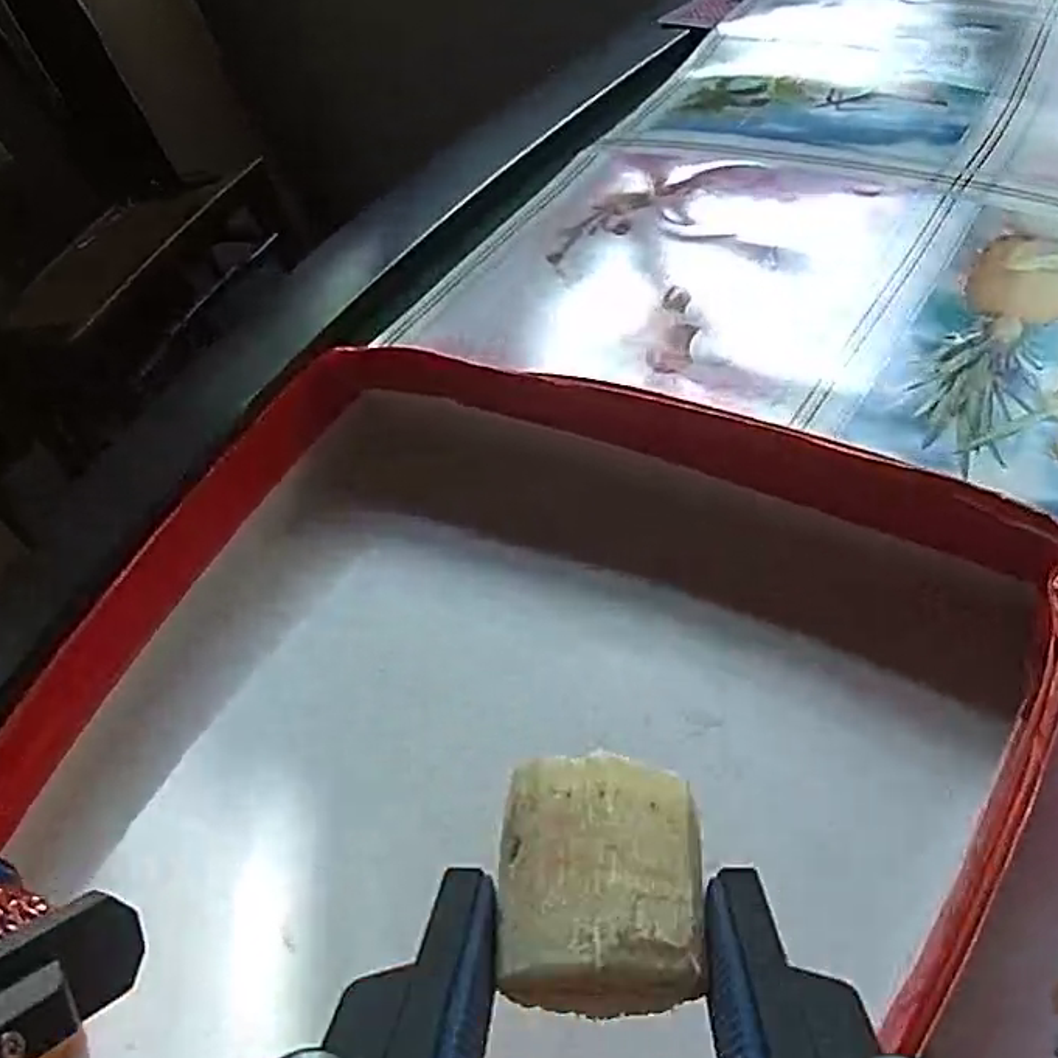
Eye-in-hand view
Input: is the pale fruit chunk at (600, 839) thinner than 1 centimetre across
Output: No
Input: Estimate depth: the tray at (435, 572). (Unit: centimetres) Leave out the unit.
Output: 22.8
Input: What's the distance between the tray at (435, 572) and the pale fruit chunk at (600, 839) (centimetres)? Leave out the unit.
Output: 13.0
